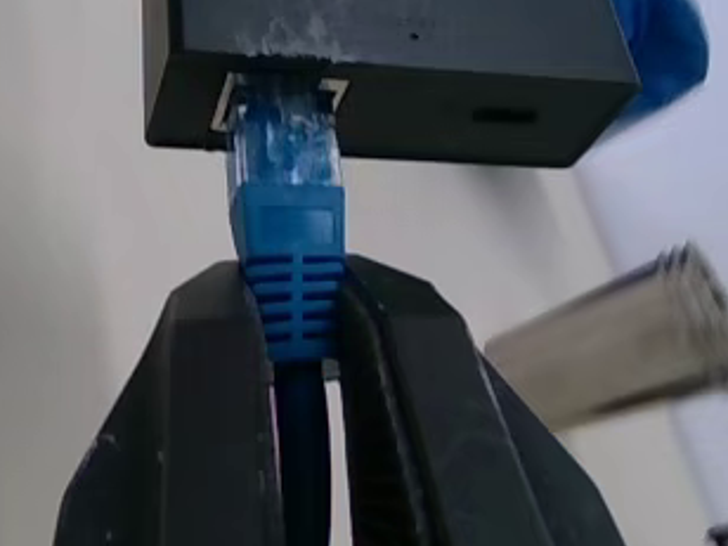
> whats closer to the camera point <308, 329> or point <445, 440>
point <445, 440>
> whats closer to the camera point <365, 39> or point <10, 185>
point <365, 39>
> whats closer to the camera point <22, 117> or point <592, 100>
point <592, 100>
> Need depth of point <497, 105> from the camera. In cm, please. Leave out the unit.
10.8
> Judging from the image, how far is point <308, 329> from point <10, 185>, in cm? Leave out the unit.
13.2
